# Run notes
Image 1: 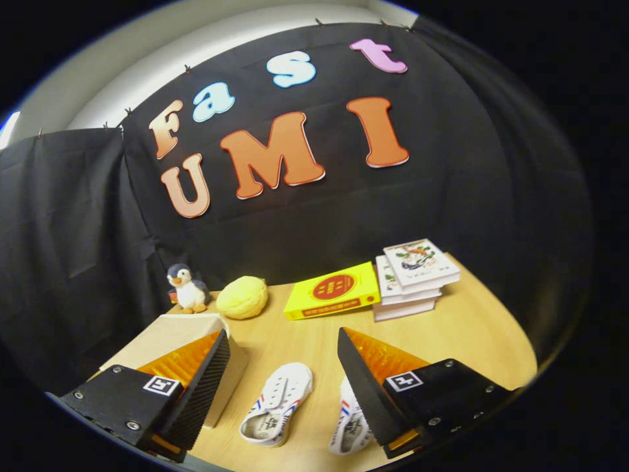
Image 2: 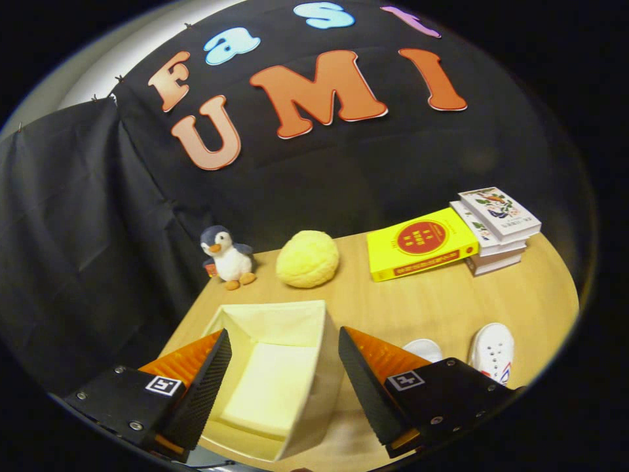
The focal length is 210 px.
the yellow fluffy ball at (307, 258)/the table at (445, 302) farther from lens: yellow fluffy ball
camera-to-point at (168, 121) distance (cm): 65.4
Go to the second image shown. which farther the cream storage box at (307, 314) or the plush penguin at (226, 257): plush penguin
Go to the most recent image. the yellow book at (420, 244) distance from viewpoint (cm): 46.6
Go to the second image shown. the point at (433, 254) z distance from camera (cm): 42.1
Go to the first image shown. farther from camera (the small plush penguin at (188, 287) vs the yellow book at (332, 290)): small plush penguin
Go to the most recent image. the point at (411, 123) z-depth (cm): 53.6
